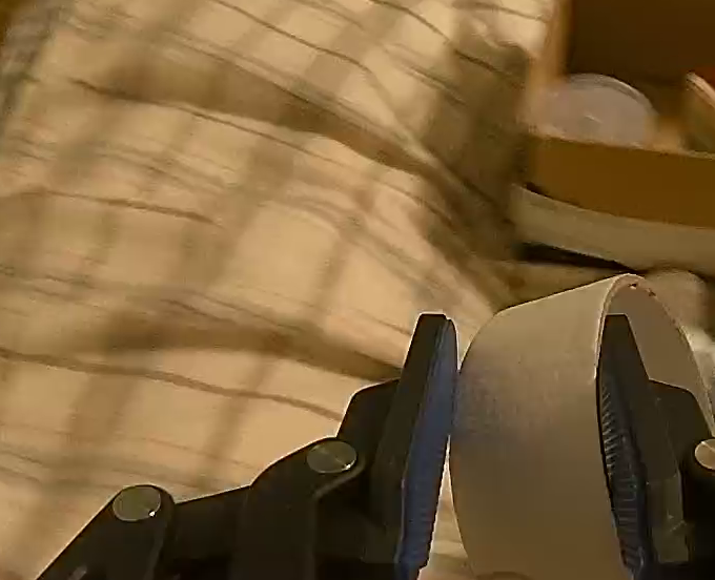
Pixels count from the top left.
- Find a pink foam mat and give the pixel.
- I can't see the pink foam mat here.
